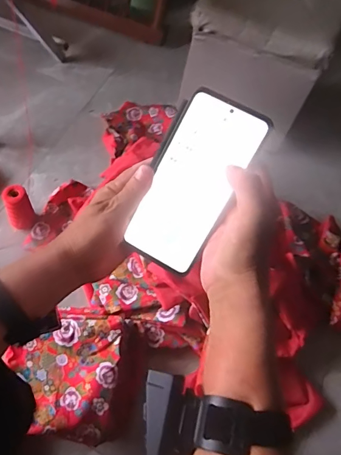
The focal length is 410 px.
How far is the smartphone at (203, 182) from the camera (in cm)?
38.7
